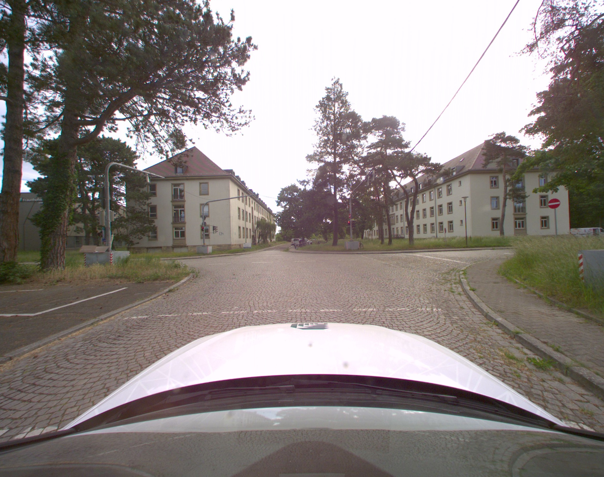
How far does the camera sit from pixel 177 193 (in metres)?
36.5

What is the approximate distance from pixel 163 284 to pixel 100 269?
5658 millimetres

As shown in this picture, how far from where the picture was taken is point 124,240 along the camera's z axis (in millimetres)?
29344

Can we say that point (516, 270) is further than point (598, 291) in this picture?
Yes

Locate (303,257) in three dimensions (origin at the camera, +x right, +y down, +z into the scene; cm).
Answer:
(-21, 167, 1847)

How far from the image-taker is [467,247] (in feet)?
79.1

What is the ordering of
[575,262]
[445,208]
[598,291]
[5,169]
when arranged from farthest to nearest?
1. [445,208]
2. [5,169]
3. [575,262]
4. [598,291]

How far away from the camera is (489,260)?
42.1 ft

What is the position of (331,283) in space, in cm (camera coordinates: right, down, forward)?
(85, 155, 771)

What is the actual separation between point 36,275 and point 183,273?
5700mm

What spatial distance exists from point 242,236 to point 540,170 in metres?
40.1

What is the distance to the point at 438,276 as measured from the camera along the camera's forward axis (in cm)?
882

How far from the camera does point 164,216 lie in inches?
1431

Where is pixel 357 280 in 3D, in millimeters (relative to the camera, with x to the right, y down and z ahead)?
(1817, 1521, 8051)

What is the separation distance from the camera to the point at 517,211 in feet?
124

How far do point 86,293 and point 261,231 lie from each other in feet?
163

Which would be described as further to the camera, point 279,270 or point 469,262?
point 469,262

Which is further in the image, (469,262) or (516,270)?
(469,262)

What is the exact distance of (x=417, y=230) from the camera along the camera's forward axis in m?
55.4

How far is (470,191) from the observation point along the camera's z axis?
37948 millimetres

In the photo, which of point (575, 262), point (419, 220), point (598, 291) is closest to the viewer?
point (598, 291)

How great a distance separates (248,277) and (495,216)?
44588 millimetres

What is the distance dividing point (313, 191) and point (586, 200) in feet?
244
